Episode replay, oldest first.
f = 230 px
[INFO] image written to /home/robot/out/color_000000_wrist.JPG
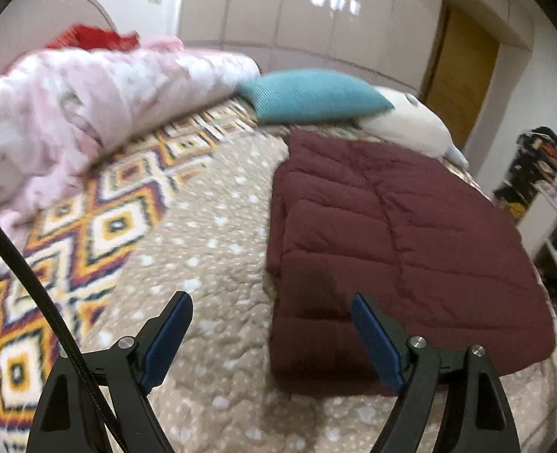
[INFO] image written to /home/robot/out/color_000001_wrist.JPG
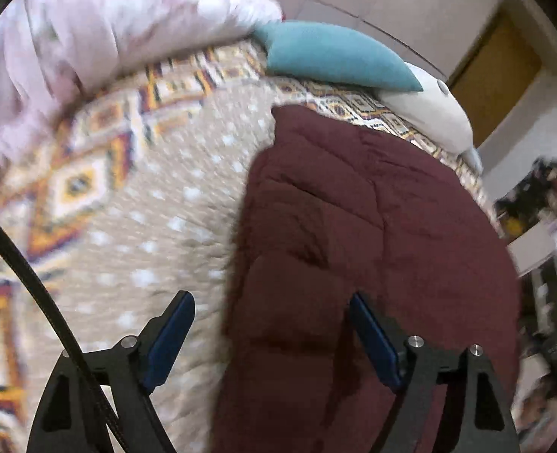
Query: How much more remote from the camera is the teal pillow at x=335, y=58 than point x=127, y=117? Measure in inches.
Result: ~6.3 inches
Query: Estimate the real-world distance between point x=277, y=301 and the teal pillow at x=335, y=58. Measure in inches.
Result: ~20.9 inches
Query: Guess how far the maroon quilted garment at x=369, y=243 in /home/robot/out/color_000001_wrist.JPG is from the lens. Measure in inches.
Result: ~6.0 inches
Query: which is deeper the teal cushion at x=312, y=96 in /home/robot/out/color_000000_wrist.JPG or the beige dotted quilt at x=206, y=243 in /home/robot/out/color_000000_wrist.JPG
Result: the teal cushion
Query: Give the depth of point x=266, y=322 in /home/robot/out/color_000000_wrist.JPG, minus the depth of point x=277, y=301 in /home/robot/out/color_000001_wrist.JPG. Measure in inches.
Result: 2.9 inches
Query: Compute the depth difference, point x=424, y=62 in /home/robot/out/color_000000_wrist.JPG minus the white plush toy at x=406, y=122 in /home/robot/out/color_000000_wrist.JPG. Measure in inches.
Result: ~27.2 inches
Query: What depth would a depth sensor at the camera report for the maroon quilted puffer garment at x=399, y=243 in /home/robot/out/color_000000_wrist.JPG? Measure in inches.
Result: ~7.1 inches
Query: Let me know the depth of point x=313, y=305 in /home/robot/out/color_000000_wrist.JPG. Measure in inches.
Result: ~5.5 inches
